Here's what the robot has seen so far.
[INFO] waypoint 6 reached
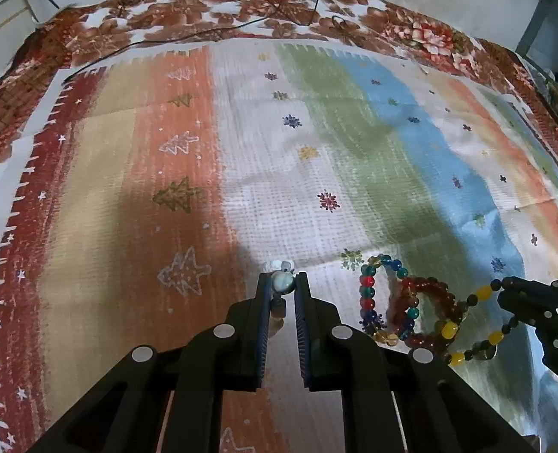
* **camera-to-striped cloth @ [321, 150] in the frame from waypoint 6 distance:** 10.8 inches
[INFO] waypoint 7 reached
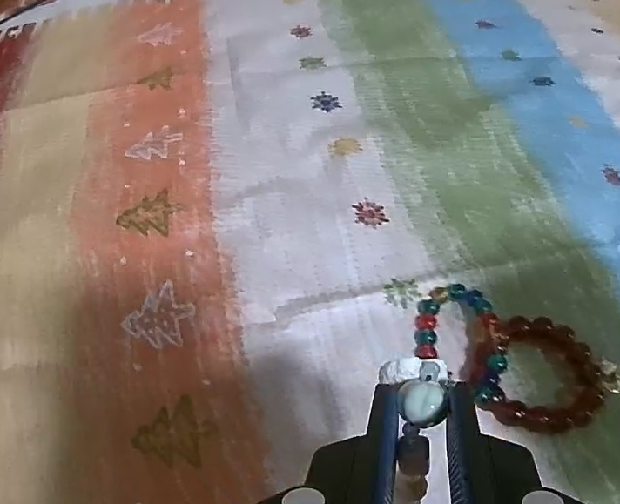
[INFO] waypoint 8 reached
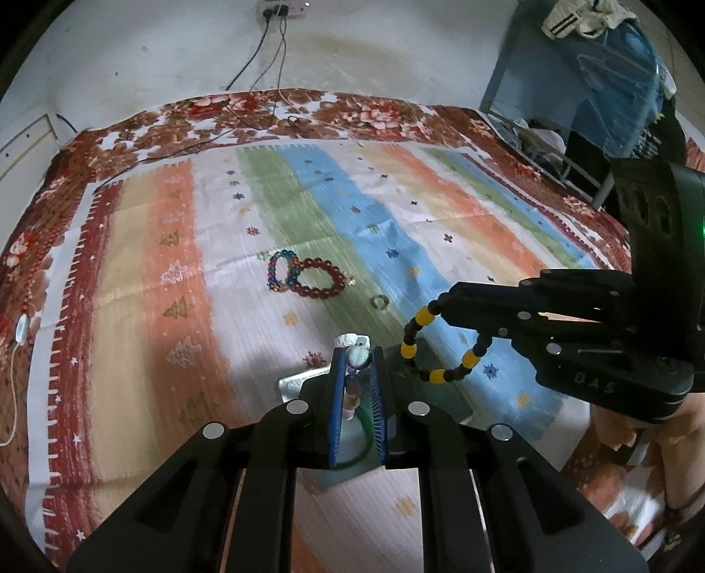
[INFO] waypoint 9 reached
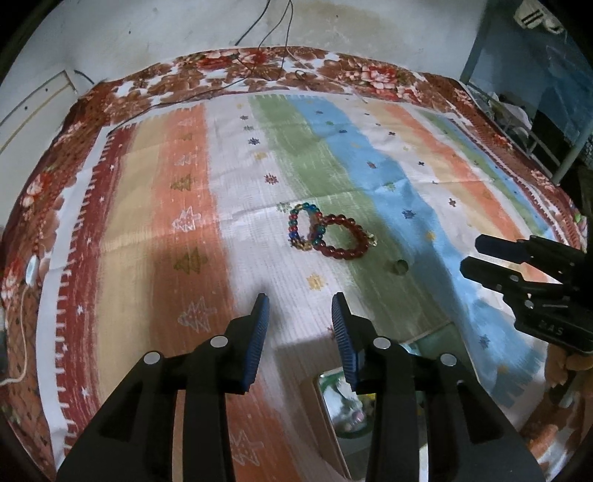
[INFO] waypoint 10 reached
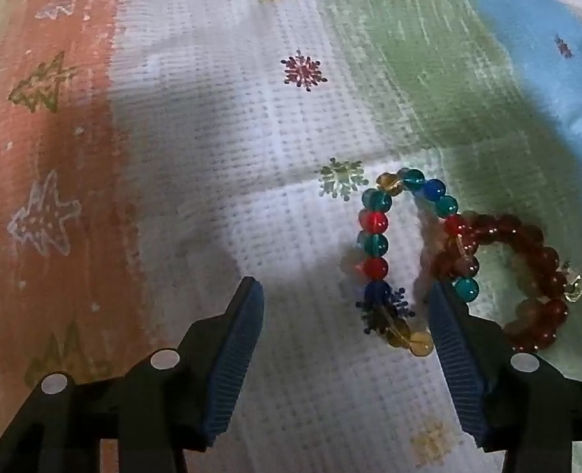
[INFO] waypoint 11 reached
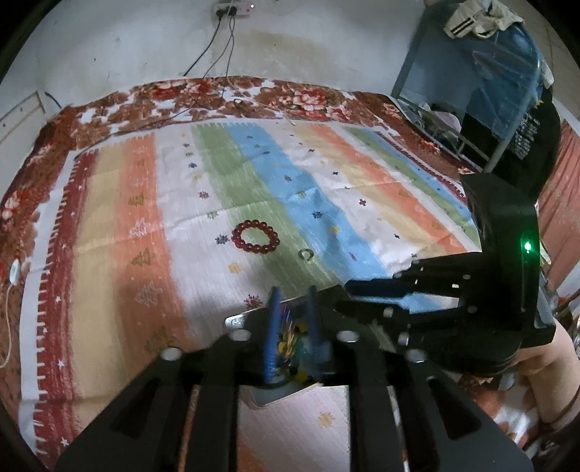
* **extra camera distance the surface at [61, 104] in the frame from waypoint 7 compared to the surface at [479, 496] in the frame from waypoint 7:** 12.7 inches
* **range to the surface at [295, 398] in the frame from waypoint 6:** 5.9 inches
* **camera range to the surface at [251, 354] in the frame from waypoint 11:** 2.8 inches
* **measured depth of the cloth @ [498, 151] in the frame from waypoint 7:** 14.5 inches
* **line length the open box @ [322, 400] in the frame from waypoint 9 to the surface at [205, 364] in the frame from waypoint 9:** 4.0 inches
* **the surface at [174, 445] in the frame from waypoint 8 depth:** 7.0 inches
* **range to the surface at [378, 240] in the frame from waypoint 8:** 17.5 inches
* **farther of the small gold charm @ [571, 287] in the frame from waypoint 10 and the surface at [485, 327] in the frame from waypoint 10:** the small gold charm @ [571, 287] in the frame from waypoint 10
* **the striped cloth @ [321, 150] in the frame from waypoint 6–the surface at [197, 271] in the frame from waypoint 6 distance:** 7.0 inches
